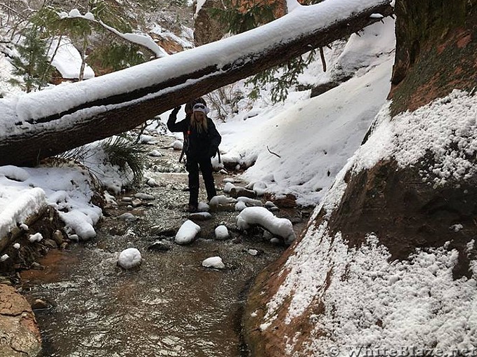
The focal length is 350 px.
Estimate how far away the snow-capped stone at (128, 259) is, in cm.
331.1
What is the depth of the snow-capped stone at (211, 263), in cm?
335.2
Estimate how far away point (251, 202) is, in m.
5.363
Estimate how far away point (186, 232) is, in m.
4.020
